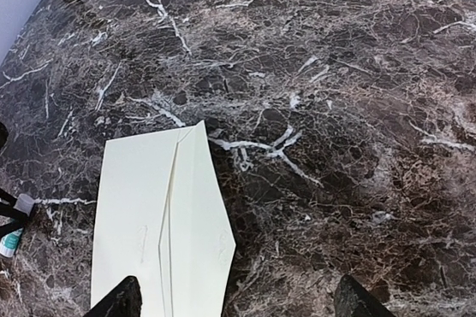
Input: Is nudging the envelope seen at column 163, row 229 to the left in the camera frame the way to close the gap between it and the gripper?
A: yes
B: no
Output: B
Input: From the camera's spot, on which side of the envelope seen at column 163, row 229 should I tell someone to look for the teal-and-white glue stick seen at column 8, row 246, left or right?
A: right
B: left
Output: B
